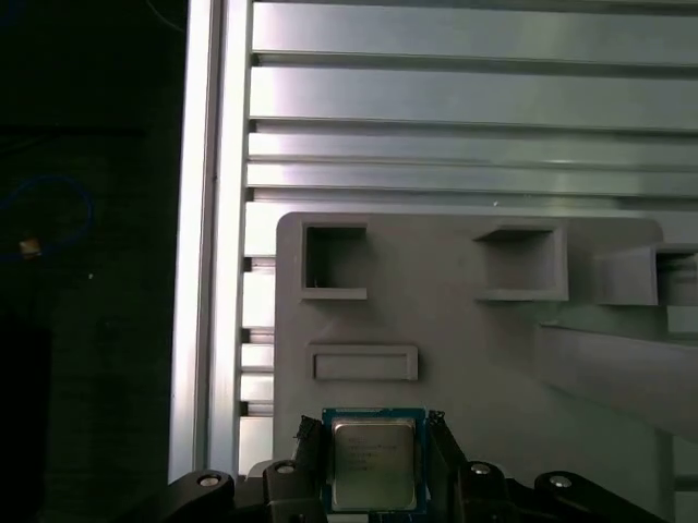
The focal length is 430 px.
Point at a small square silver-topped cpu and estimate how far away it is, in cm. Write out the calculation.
Position in the image: (374, 447)
Edges: (334, 464), (413, 464)
Size in the image = 413 - 334 = 79 px
Actual size ≈ 2.7 cm
Depth = focal length × actual size / size in the image = 430 × 2.7 / 79 = 14.7 cm
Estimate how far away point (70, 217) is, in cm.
108.4
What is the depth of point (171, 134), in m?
1.105
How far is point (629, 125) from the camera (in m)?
0.252
